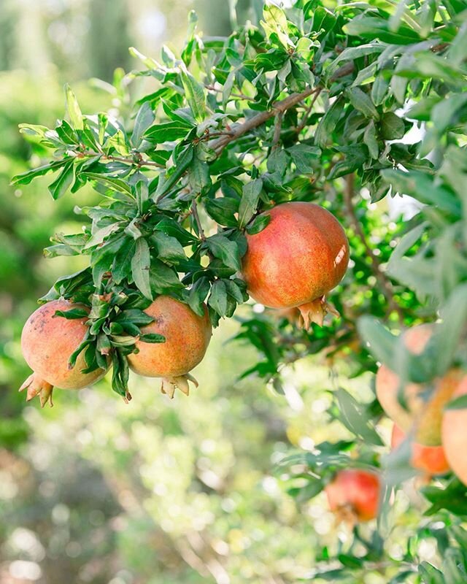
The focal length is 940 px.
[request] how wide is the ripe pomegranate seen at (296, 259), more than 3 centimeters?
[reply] Yes
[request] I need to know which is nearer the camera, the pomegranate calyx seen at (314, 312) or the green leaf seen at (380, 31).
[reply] green leaf
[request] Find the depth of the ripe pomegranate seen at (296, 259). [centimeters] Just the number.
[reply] 75.8
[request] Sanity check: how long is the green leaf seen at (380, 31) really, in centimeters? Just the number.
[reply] 5.5
